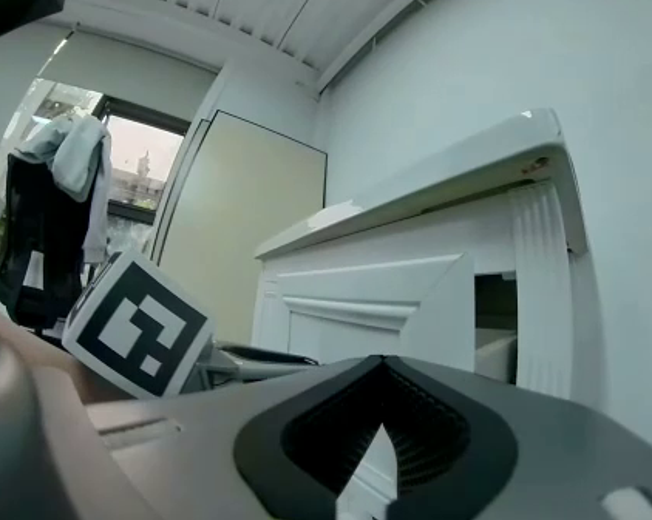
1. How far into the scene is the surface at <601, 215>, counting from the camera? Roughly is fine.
1 foot.
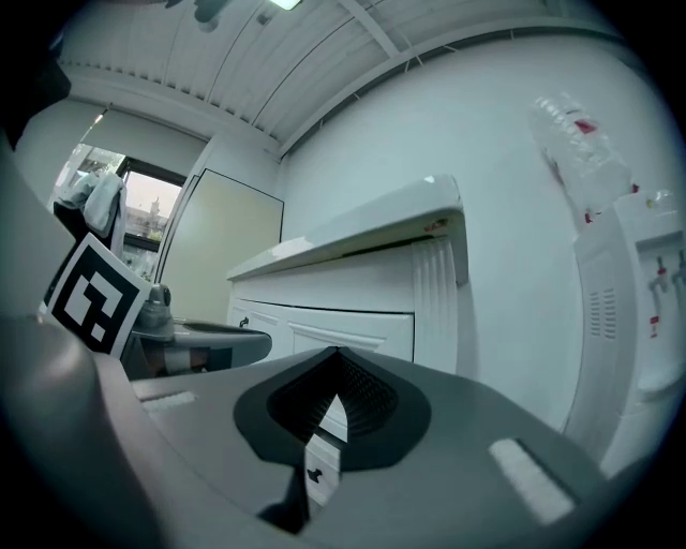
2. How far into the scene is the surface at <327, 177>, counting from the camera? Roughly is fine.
4 feet.
